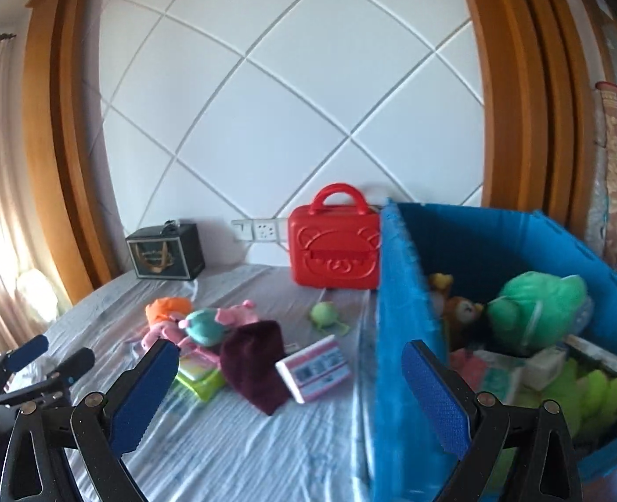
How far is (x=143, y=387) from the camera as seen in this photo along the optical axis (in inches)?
2.85

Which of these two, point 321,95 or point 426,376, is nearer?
point 426,376

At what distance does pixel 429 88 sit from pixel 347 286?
0.67 m

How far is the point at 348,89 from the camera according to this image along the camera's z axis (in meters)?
0.71

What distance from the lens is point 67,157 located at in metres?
0.74

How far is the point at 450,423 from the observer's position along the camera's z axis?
6.5cm

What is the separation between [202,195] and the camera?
2.929 feet

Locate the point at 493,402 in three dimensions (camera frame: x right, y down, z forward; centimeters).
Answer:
(6.2, 4.8, 6.3)

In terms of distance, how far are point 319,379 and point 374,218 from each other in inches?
16.73

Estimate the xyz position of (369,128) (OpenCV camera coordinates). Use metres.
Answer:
(0.190, -0.374, 0.751)

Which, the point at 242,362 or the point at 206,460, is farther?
the point at 242,362

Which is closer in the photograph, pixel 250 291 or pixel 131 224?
pixel 250 291

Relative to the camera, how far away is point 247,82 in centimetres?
72.1

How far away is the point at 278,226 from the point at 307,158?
0.25 metres

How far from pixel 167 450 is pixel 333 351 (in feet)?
1.22

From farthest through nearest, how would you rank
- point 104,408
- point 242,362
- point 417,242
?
point 417,242, point 242,362, point 104,408

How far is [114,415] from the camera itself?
5.3 cm

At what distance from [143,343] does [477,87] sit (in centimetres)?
120.7

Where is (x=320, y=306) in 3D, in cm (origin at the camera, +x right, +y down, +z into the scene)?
(3.0, 13.7, 66.1)

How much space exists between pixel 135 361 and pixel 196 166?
0.66 metres

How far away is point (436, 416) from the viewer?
7.5 centimetres

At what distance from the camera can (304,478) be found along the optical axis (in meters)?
0.31

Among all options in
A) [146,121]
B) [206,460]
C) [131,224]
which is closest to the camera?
[206,460]
